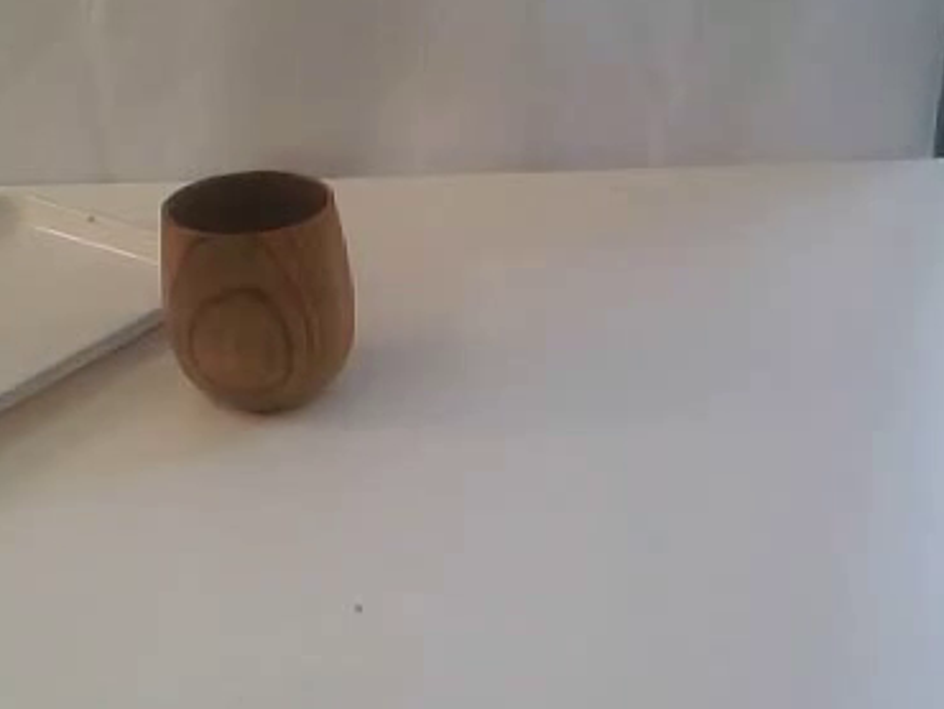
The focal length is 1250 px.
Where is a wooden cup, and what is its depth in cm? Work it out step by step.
Position in the image: (253, 251)
Edges: (243, 175), (272, 411)
Span in the image = √((272 − 243)² + (411 − 175)²) = 238 px
Physical span ≈ 8.9 cm
Depth = focal length × physical span ÷ span in the image = 1250 × 8.9 ÷ 238 = 46.7 cm
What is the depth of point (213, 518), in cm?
42.6
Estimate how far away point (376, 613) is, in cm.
37.9
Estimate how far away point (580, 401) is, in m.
0.48
